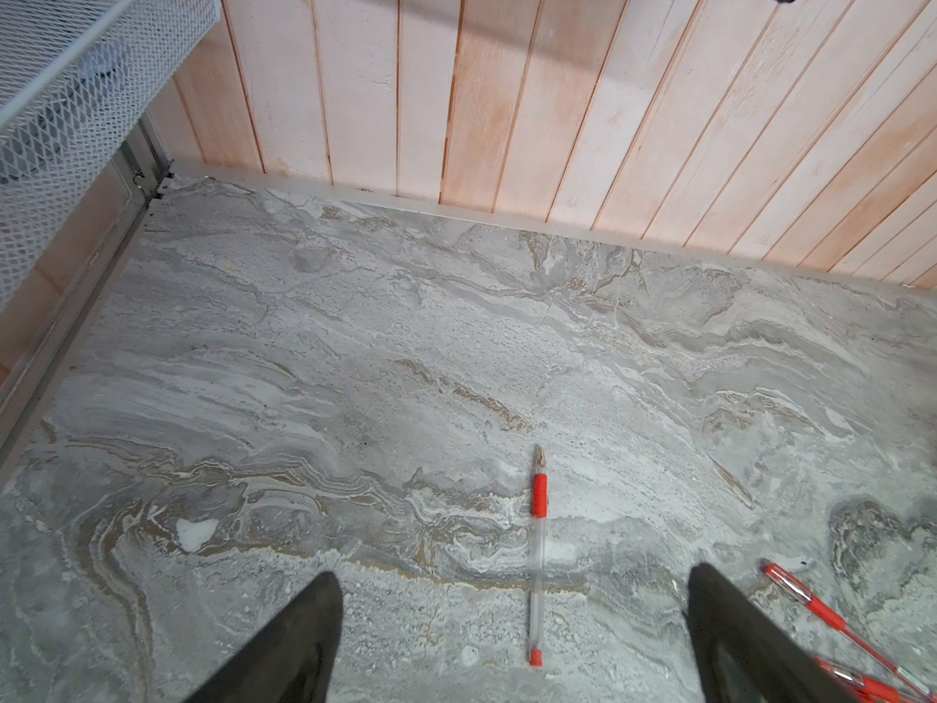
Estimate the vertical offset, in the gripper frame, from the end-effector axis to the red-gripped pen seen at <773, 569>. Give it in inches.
7.5 inches down
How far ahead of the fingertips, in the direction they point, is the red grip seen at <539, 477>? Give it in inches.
about 6.6 inches
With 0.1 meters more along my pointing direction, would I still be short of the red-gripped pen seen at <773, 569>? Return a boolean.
true
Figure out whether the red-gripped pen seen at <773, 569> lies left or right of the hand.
right
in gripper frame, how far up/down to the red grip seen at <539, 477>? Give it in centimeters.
12.3 centimeters down
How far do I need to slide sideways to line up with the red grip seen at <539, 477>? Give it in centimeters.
1.8 centimeters right
